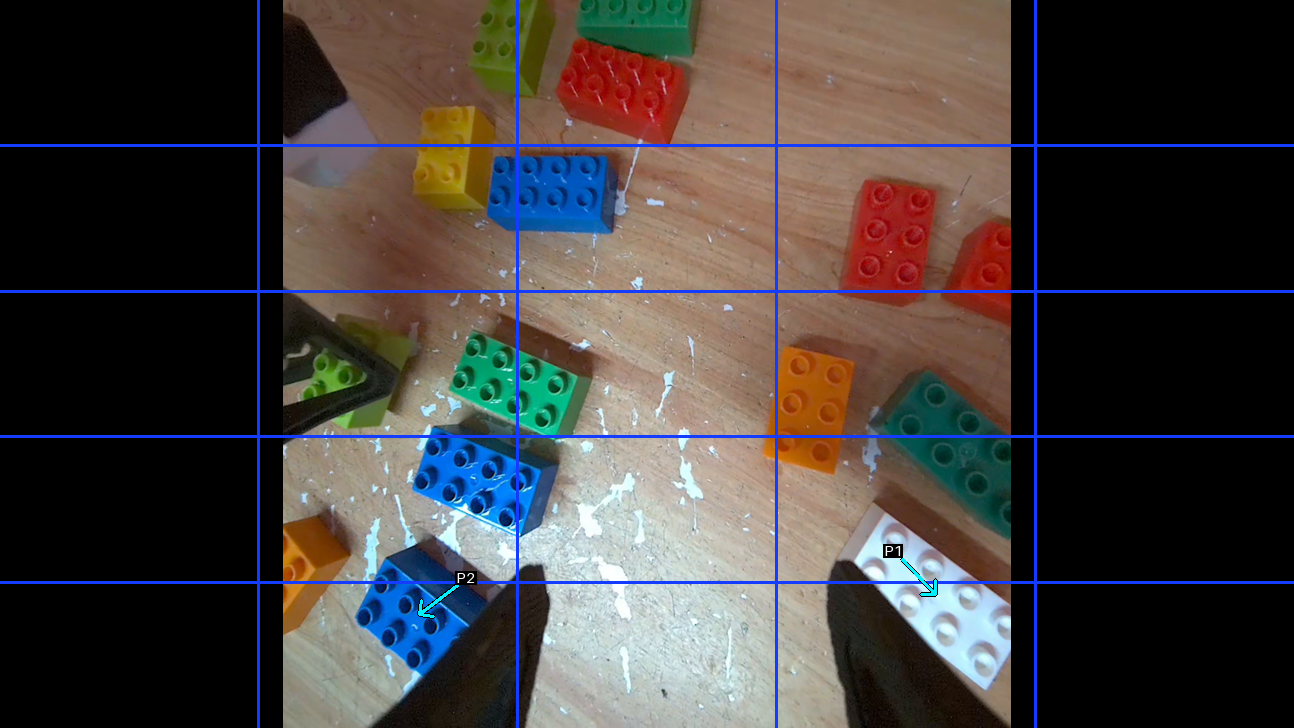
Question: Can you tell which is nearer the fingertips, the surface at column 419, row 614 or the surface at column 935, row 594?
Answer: the surface at column 935, row 594

